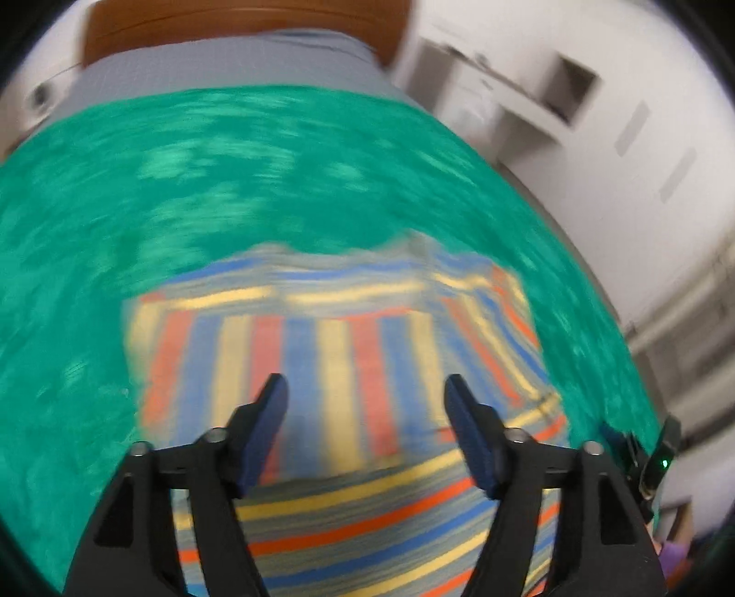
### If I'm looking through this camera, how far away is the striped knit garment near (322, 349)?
Roughly 213 millimeters.

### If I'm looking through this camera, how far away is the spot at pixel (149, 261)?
Roughly 211 millimeters.

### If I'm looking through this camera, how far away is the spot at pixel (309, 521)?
Roughly 139 millimeters.

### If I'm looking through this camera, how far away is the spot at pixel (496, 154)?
Roughly 2096 millimeters.

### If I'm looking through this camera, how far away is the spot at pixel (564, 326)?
Roughly 328 millimeters.

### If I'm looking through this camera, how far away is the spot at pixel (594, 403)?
Roughly 271 millimeters.

